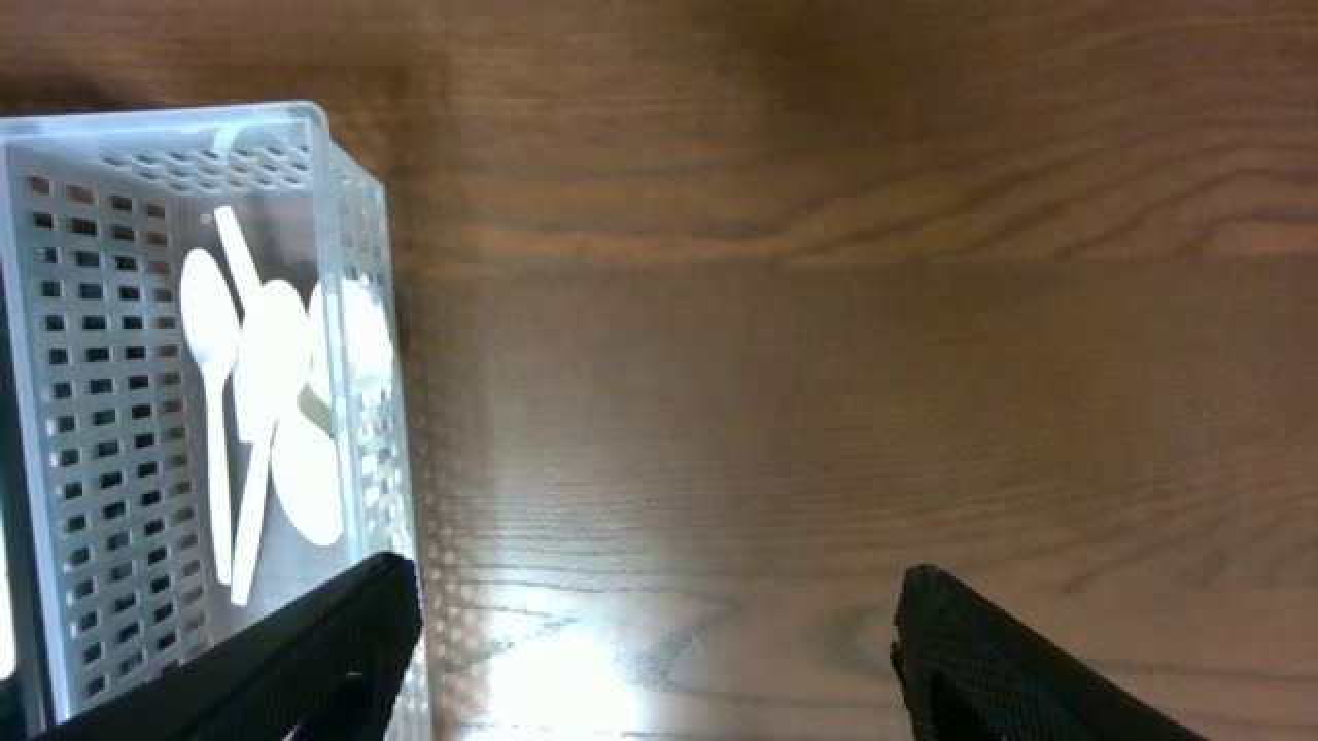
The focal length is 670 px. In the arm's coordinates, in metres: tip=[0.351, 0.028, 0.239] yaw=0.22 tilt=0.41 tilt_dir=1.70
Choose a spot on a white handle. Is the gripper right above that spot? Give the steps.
White handle: at (217, 445)
Where the gripper would land: (636, 427)
Error right in the picture ≈ -0.210 m
Error up in the picture ≈ -0.009 m
Picture right, in the arm's axes = (cos(yaw), sin(yaw)) = (cos(0.22), sin(0.22)) = (0.976, 0.218)
Picture up, in the arm's axes = (-sin(yaw), cos(yaw)) = (-0.218, 0.976)
Move = error right · picture right + error up · picture up = -0.210 · (0.976, 0.218) + (-0.009) · (-0.218, 0.976) = (-0.203, -0.055) m
New position = tip + move = (0.351, 0.028) + (-0.203, -0.055) = (0.148, -0.027) m
Length of the move = √((-0.203)² + (-0.055)²) = 0.210 m
Lined up (within 0.02 m)? 0.210 ≥ 0.02, so no
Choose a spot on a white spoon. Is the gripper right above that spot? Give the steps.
White spoon: at (276, 342)
Where the gripper would land: (636, 427)
Error right in the picture ≈ -0.176 m
Error up in the picture ≈ 0.042 m
Picture right, in the arm's axes = (cos(yaw), sin(yaw)) = (cos(0.22), sin(0.22)) = (0.976, 0.218)
Picture up, in the arm's axes = (-sin(yaw), cos(yaw)) = (-0.218, 0.976)
Move = error right · picture right + error up · picture up = -0.176 · (0.976, 0.218) + 0.042 · (-0.218, 0.976) = (-0.181, 0.003) m
New position = tip + move = (0.351, 0.028) + (-0.181, 0.003) = (0.170, 0.031) m
Length of the move = √((-0.181)² + 0.003²) = 0.181 m
Lined up (within 0.02 m)? 0.181 ≥ 0.02, so no
